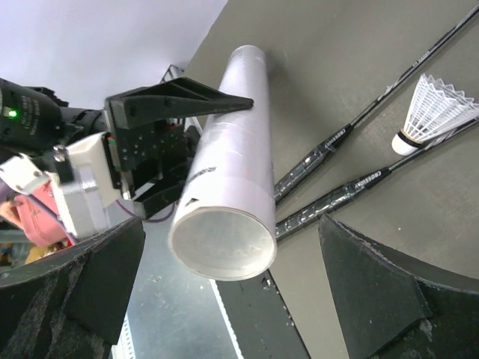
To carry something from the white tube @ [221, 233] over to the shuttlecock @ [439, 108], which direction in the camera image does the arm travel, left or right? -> right
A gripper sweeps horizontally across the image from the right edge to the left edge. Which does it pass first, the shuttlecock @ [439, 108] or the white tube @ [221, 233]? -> the shuttlecock
